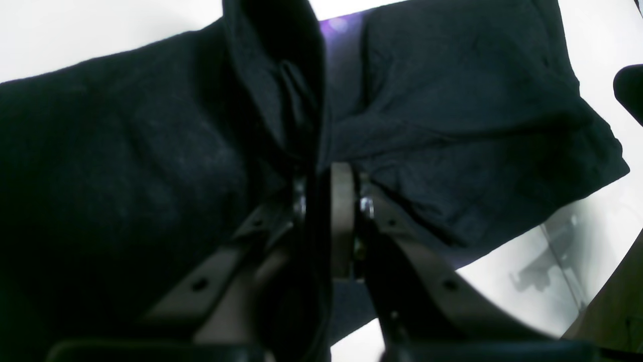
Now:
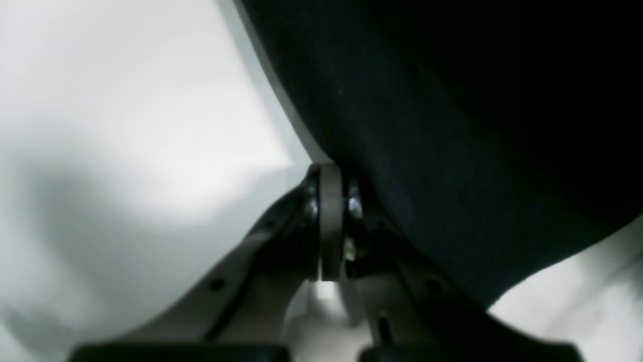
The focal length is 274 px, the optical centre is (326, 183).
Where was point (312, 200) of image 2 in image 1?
on the gripper
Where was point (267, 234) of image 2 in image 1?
on the gripper
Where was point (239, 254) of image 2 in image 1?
on the gripper
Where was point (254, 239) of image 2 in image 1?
on the gripper
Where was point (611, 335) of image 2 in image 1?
out of view
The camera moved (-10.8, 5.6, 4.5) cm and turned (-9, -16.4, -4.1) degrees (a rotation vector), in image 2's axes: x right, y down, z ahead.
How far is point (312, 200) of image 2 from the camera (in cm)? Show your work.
Match in image 1: it moves with the camera, so can't triangulate
Estimated depth ≈ 9.3 cm
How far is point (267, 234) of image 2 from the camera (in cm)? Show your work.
Match in image 1: it moves with the camera, so can't triangulate
Estimated depth ≈ 7.9 cm
